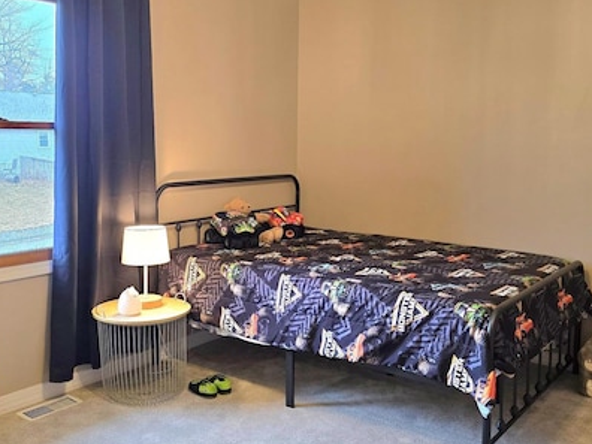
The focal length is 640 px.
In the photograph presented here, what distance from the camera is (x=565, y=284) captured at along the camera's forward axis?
3432 mm

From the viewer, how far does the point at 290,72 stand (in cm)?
485

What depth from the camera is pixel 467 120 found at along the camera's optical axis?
164 inches

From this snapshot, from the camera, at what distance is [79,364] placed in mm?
3413

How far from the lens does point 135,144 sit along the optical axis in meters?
3.55

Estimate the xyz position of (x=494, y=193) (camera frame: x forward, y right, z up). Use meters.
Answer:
(4.09, 1.26, 0.18)

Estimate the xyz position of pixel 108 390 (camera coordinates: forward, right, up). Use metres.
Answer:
(3.40, -1.01, -0.91)

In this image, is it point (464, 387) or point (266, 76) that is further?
point (266, 76)

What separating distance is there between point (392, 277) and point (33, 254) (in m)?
1.84

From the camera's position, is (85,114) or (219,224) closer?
(85,114)

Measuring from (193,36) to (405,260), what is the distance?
1.92m

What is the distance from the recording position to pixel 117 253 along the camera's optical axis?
11.4 ft

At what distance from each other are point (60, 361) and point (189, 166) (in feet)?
4.70

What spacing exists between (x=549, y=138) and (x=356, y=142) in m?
1.35

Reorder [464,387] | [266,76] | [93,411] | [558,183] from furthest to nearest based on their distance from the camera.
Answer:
[266,76] → [558,183] → [93,411] → [464,387]

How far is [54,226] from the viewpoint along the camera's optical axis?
321cm

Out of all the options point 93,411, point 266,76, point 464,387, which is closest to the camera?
point 464,387

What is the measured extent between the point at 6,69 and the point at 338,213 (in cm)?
258

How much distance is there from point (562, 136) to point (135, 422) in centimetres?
288

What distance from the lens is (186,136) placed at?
13.2 ft

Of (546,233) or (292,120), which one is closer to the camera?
(546,233)

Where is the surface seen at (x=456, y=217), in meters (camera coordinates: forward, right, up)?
(4.25, 1.06, 0.03)

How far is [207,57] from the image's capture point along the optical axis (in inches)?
162
